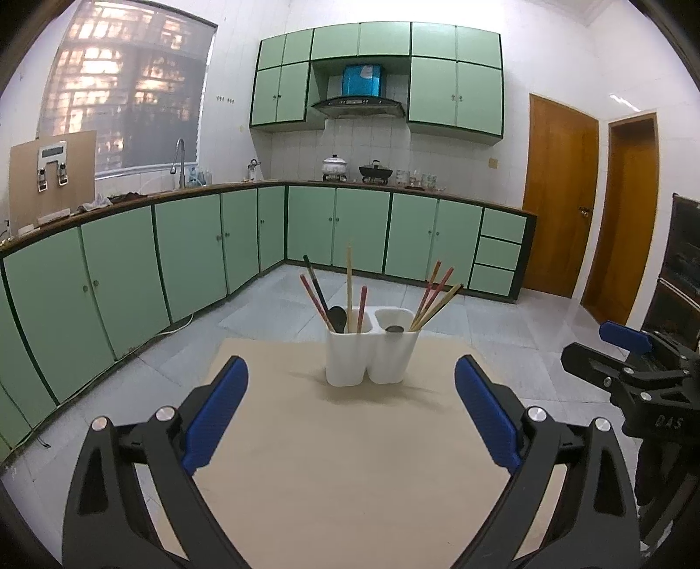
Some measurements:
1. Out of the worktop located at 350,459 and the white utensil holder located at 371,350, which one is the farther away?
the white utensil holder
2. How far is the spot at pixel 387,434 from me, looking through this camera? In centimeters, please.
35.3 cm
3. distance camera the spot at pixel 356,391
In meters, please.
0.436 m
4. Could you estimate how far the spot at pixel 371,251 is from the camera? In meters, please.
2.243 m
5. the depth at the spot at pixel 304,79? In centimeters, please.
189.4 cm
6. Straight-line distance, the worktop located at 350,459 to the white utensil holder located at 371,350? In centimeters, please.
17.4 cm
